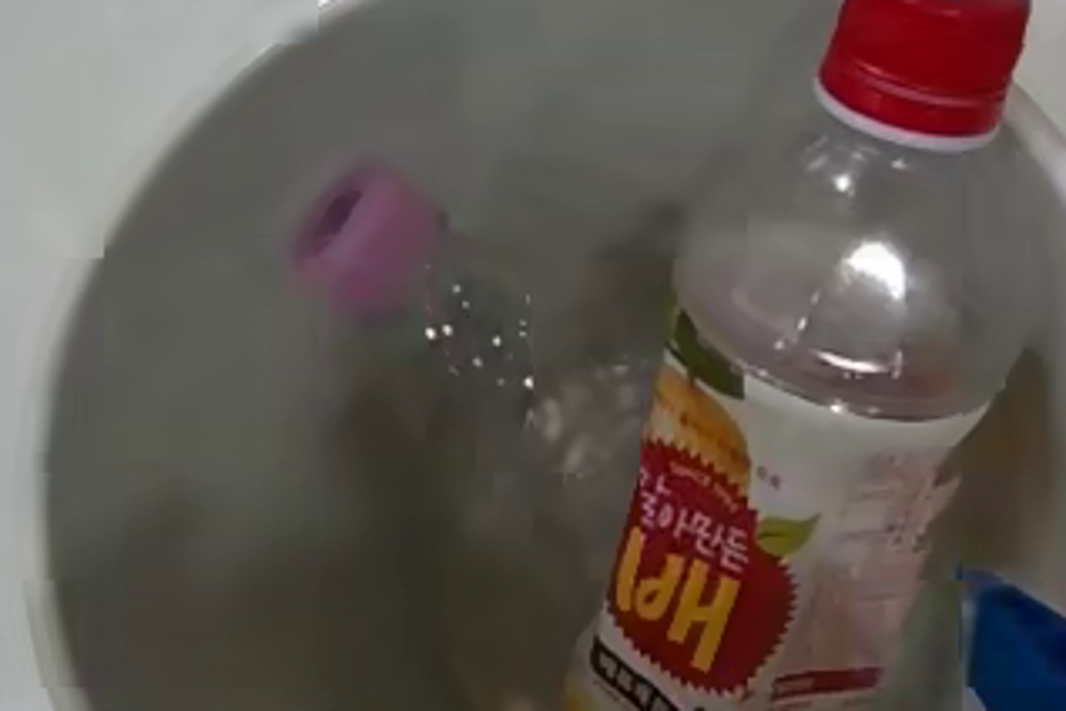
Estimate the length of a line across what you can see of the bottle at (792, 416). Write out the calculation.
Actual size ~ 5.7 cm
Endpoints: (659, 381), (954, 459)
Apparent size = sqrt((954 - 659)**2 + (459 - 381)**2) = 305 px
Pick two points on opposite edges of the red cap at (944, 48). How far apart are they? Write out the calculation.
Actual size ~ 3.0 cm
Endpoints: (838, 15), (1011, 70)
Apparent size = sqrt((1011 - 838)**2 + (70 - 15)**2) = 182 px
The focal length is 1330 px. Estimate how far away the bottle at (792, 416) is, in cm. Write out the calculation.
Depth = focal length * actual size / apparent size = 1330 * 5.7 / 305 = 24.9 cm
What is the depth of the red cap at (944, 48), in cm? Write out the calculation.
Depth = focal length * actual size / apparent size = 1330 * 3.0 / 182 = 21.9 cm
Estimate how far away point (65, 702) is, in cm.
23.5
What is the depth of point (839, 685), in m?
0.27
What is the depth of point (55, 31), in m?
0.59
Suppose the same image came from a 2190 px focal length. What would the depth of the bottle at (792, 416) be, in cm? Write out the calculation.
Depth = focal length * actual size / apparent size = 2190 * 5.7 / 305 = 40.9 cm
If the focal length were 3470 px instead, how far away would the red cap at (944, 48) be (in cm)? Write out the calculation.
Depth = focal length * actual size / apparent size = 3470 * 3.0 / 182 = 57.2 cm
